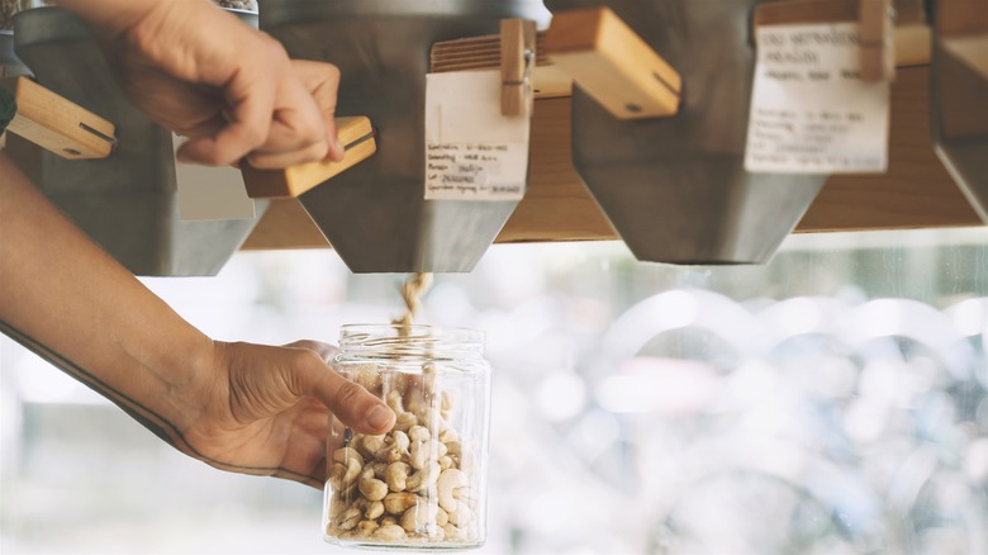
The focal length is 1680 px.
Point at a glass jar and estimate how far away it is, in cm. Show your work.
Pixel: (419, 442)
Edges: (399, 546), (427, 326)
Span in pixels = √((427 − 399)² + (546 − 326)²) = 222 px
Real span ≈ 12.7 cm
Distance = focal length × real span ÷ span in pixels = 1680 × 12.7 ÷ 222 = 96.1 cm
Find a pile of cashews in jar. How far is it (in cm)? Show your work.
Pixel: (405, 477)
Edges: (367, 541), (451, 395)
Span in pixels = √((451 − 367)² + (541 − 395)²) = 168 px
Real span ≈ 9.4 cm
Distance = focal length × real span ÷ span in pixels = 1680 × 9.4 ÷ 168 = 94.0 cm
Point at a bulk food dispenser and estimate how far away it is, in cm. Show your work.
Pixel: (128, 172)
Edges: (24, 10), (191, 274)
Span in pixels = √((191 − 24)² + (274 − 10)²) = 312 px
Real span ≈ 19.1 cm
Distance = focal length × real span ÷ span in pixels = 1680 × 19.1 ÷ 312 = 102.8 cm
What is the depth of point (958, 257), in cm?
113.8
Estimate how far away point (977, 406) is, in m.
1.138
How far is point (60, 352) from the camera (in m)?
0.979
